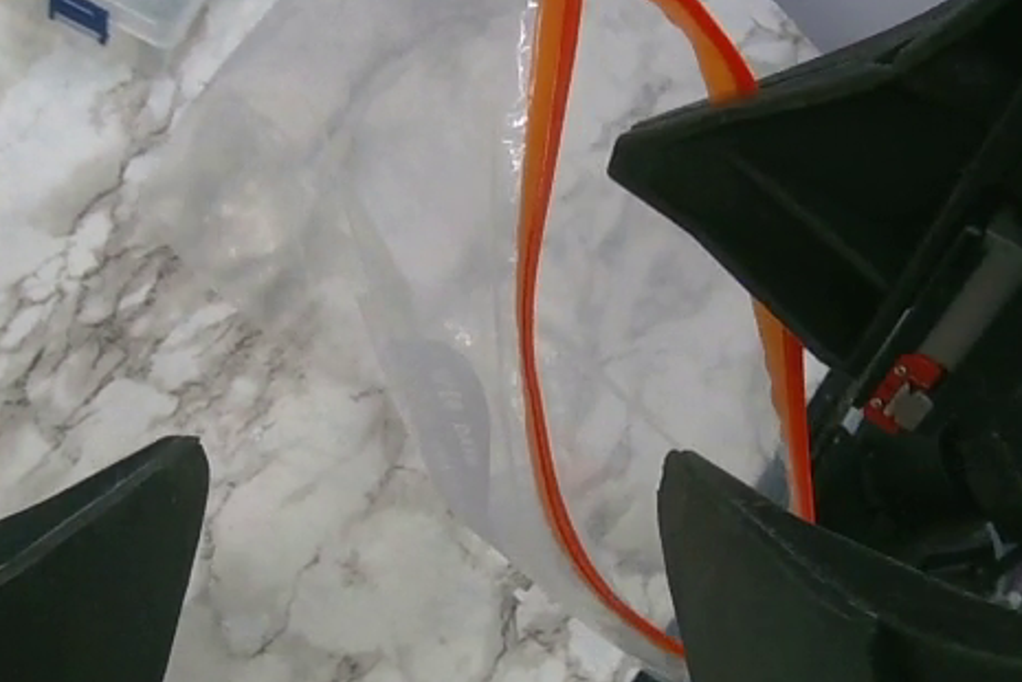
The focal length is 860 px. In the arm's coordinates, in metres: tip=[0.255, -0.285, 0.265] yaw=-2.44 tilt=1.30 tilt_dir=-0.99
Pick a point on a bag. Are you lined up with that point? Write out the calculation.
Bag: pixel (379, 139)
Going straight down, the gripper lands at: (218, 624)
Offset right in the picture ~ 0.058 m
Offset up in the picture ~ 0.255 m
Picture right, in the arm's axes = (cos(yaw), sin(yaw)) = (cos(-2.44), sin(-2.44)) = (-0.764, -0.645)
Picture up, in the arm's axes = (-sin(yaw), cos(yaw)) = (0.645, -0.764)
Move = offset right * picture right + offset up * picture up = 0.058 * (-0.764, -0.645) + 0.255 * (0.645, -0.764) = (0.120, -0.232) m
Target = tip + move = (0.255, -0.285) + (0.120, -0.232) = (0.375, -0.517) m
Distance to move = sqrt(0.120**2 + (-0.232)**2) = 0.261 m
Lined up (within 0.02 m)? 0.261 >= 0.02, so no
